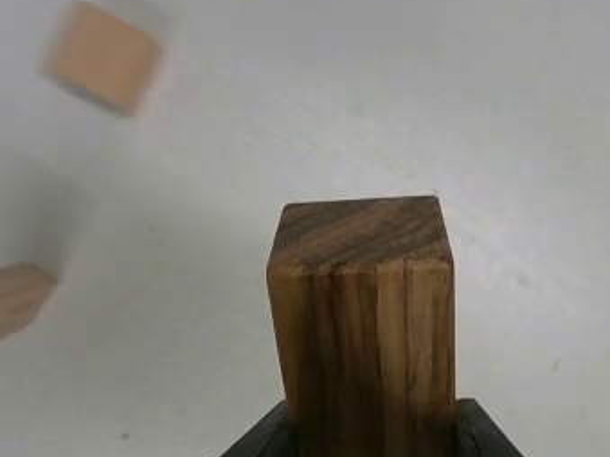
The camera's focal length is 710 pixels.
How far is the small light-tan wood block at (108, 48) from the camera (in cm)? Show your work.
Real size ≈ 3.1 cm
Endpoints: (86, 94), (122, 22)
Apparent size = √((122 − 86)² + (94 − 22)²) = 80 px
Distance = focal length × real size / apparent size = 710 × 3.1 / 80 = 27.5 cm
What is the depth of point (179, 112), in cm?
30.4
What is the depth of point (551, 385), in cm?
35.1
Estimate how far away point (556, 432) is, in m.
0.355
